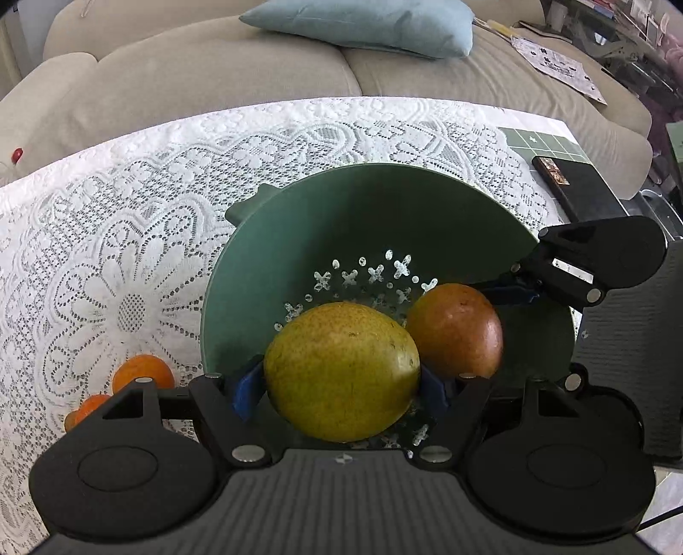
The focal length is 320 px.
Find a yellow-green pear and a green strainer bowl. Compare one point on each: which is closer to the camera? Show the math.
Yellow-green pear: at (341, 370), depth ≈ 11.0 cm
Green strainer bowl: at (341, 222), depth ≈ 20.6 cm
Compare the depths: 11.0 < 20.6
Closer to the camera: yellow-green pear
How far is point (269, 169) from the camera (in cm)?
30.2
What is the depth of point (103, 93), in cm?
40.0
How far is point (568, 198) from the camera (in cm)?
30.7
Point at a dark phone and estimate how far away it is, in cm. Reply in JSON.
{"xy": [576, 188], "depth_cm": 32.1}
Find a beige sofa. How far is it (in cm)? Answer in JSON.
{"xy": [213, 77], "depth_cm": 40.7}
